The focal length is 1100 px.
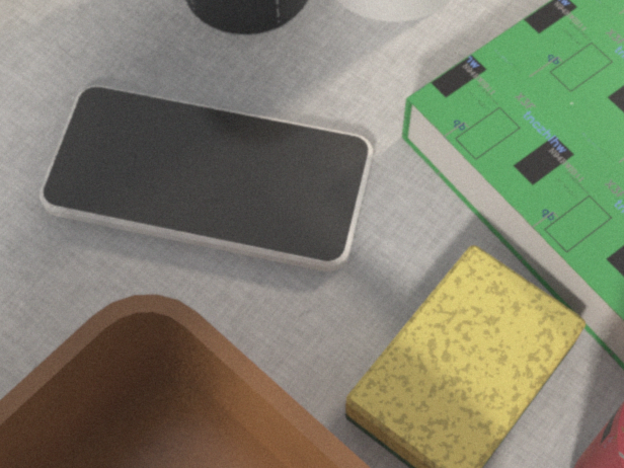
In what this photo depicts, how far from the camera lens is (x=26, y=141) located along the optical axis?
1.712ft

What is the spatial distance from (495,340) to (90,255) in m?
0.184

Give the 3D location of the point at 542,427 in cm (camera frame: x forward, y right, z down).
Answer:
(45.7, 9.6, 8.1)

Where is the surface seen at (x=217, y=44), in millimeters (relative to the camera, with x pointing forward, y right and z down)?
(546, -47, -95)

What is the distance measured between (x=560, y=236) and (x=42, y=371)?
0.216 metres

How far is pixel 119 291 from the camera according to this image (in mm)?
487

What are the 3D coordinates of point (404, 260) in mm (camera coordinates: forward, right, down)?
(491, 42, 12)

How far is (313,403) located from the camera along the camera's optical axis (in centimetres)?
46.2

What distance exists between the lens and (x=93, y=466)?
0.449 m

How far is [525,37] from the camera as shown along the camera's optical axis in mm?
503

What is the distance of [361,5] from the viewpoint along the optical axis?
21.47 inches

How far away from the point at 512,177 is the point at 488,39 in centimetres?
10.4

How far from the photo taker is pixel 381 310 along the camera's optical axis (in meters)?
0.481

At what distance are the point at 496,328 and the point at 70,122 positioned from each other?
0.221 meters

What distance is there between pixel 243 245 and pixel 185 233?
0.027m

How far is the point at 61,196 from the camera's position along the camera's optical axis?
1.637 feet

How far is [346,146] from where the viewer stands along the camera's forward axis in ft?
1.669
